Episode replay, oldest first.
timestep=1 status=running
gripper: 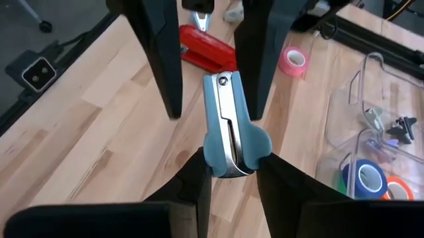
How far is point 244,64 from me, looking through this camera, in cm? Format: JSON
{"value_cm": 13}
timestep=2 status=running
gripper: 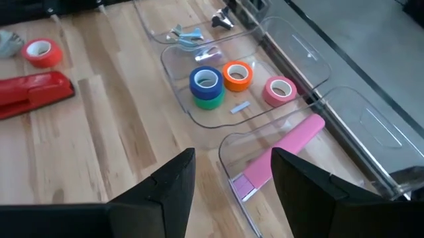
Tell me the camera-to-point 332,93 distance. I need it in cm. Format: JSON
{"value_cm": 37}
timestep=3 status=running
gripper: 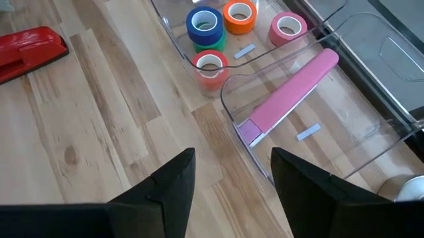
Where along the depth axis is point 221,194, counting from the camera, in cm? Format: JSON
{"value_cm": 32}
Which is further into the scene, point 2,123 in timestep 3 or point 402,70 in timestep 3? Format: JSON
{"value": "point 2,123 in timestep 3"}
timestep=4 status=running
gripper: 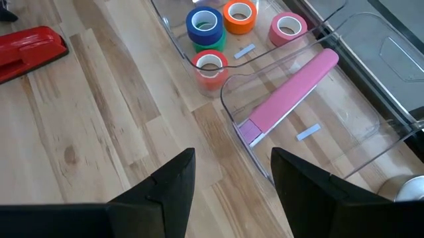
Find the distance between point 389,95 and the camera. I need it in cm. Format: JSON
{"value_cm": 34}
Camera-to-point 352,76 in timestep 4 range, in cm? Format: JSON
{"value_cm": 37}
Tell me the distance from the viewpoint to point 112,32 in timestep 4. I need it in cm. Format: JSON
{"value_cm": 41}
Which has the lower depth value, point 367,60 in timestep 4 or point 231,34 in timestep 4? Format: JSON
{"value": "point 367,60 in timestep 4"}
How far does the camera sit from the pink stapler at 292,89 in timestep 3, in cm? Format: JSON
{"value_cm": 29}
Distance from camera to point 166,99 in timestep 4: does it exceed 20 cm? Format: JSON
{"value": true}
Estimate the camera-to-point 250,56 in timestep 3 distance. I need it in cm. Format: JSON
{"value_cm": 39}
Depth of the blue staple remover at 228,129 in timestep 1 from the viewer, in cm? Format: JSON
{"value_cm": 11}
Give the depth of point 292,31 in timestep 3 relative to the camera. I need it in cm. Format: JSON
{"value_cm": 41}
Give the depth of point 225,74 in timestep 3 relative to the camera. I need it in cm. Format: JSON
{"value_cm": 35}
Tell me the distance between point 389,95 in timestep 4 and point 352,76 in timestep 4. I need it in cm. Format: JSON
{"value_cm": 6}
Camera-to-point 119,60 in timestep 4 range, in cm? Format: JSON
{"value_cm": 39}
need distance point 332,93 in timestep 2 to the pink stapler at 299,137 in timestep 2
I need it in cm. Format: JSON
{"value_cm": 11}
